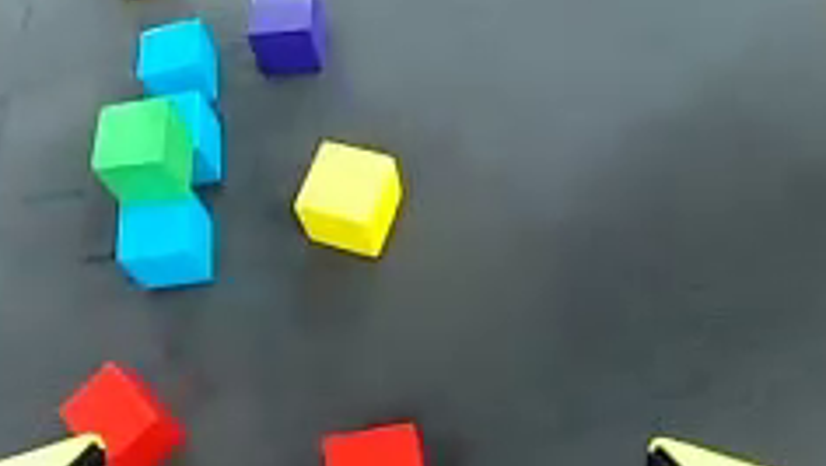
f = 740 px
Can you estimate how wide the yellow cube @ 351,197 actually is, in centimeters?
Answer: 3.6
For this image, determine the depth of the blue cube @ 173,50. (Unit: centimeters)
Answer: 33.1
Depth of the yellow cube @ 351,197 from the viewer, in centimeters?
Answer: 27.7
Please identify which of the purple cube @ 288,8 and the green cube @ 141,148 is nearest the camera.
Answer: green cube
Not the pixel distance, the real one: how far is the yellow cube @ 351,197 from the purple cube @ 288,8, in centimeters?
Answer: 10.6
